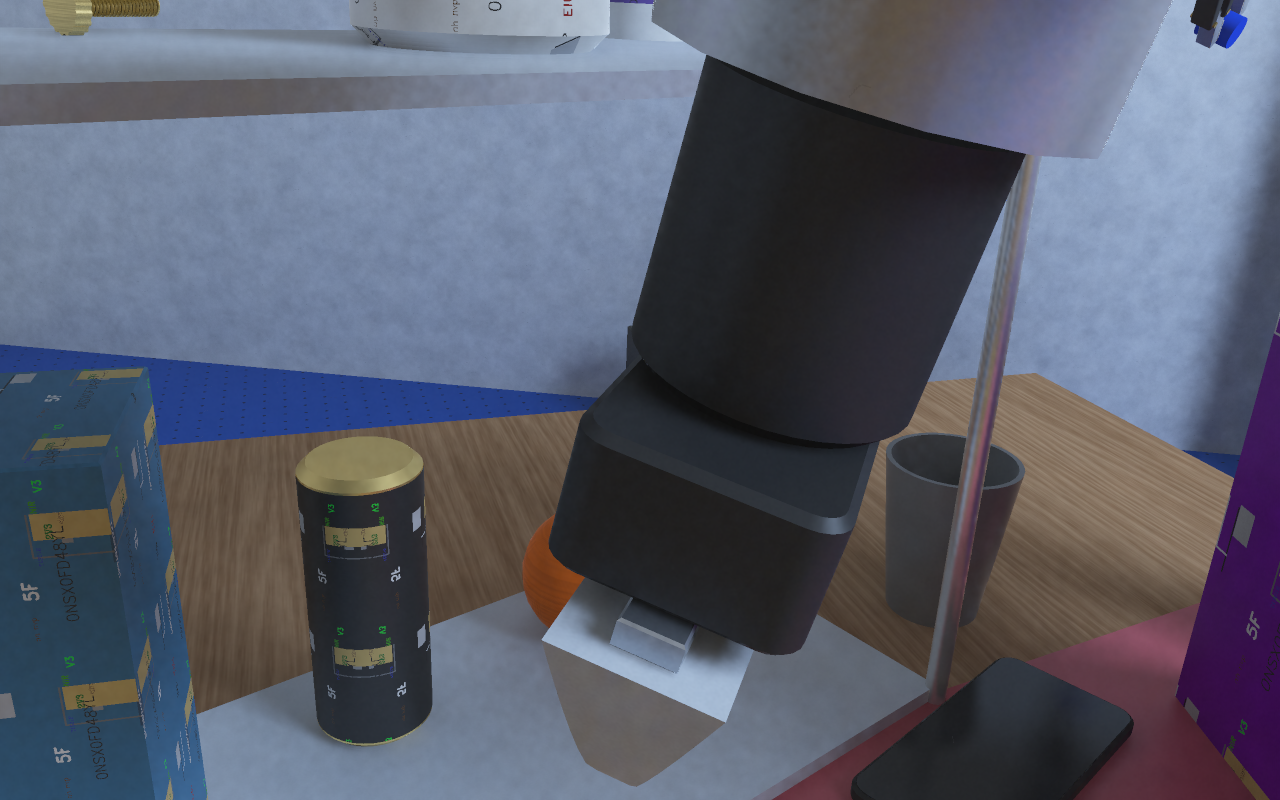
Compute the norm of the vector from the can at (x=366, y=587) to pixel (x=296, y=162).
2638 millimeters

How far into the scene is the cup at (x=932, y=518), counting from the camera?
571 millimeters

Which is further into the scene, the phone at (x=1001, y=742) or pixel (x=1165, y=56)?
Pixel (x=1165, y=56)

Estimate the extra distance from the camera to pixel (x=296, y=162) compared with the can at (x=366, y=587).
2404 millimeters

